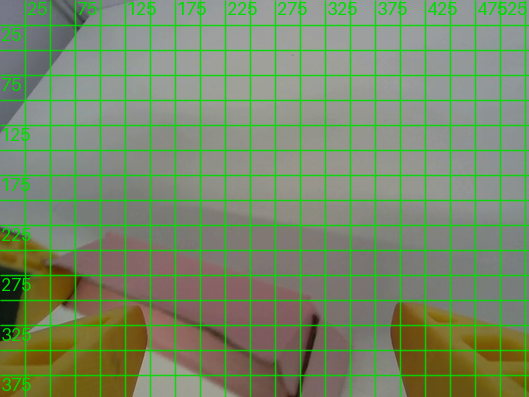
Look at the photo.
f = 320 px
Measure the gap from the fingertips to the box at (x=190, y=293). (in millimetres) 68
